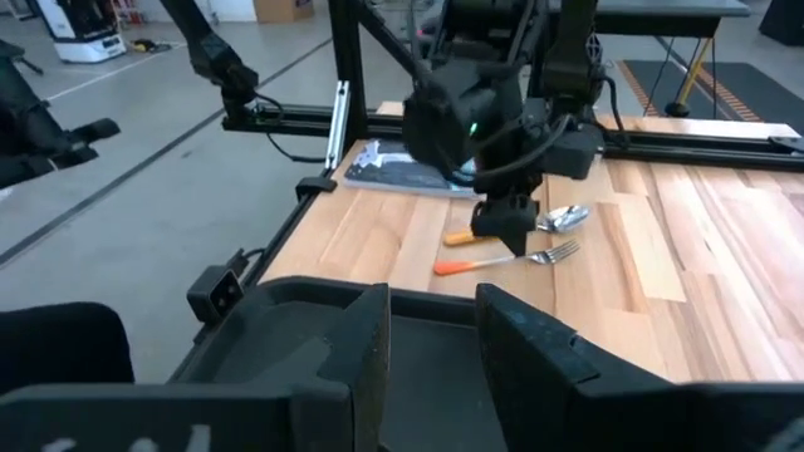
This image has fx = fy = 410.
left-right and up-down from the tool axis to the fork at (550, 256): 17.3 centimetres right, then 15.0 centimetres down.
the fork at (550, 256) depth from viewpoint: 49.2 centimetres.
